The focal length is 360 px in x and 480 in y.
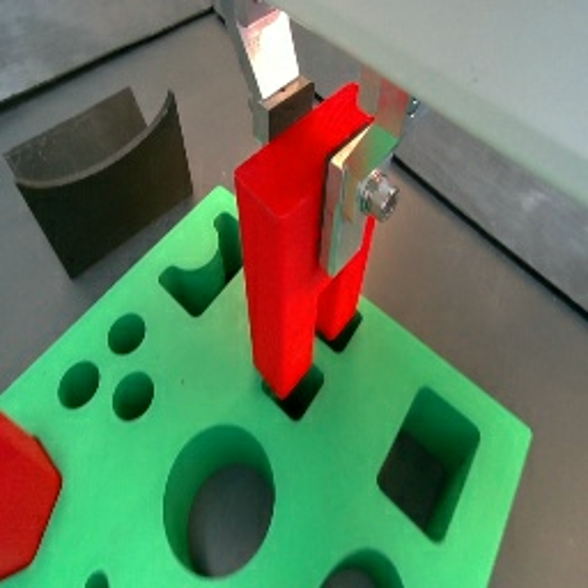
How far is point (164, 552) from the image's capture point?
0.16m

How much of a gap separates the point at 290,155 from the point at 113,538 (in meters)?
0.15

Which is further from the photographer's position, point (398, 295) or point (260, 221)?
point (398, 295)

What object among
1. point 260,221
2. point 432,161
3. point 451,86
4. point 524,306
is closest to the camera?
point 451,86

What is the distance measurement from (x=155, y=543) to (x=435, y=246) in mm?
262

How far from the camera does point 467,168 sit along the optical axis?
1.034 feet

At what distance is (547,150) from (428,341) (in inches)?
8.56

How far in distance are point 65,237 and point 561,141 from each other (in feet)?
0.99

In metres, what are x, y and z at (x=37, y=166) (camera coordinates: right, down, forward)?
(-0.224, -0.088, 0.320)

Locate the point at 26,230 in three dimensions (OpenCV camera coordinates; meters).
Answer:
(-0.232, -0.044, 0.317)

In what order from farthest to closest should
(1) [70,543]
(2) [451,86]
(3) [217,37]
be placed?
1. (3) [217,37]
2. (1) [70,543]
3. (2) [451,86]

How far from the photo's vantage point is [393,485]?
21.8 cm

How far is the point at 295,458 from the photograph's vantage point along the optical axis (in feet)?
0.58

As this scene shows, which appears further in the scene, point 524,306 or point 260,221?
point 524,306

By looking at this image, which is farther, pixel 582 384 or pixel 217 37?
pixel 217 37

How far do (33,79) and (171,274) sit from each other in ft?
1.05

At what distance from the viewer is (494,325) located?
0.888ft

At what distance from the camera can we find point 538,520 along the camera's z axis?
0.21 metres

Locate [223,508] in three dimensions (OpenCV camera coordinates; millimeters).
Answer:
(-37, 94, 211)

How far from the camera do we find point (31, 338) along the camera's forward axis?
0.27 metres

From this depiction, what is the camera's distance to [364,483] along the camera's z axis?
17.2cm

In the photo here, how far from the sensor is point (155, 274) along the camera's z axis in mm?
230

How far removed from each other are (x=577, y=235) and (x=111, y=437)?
337 millimetres
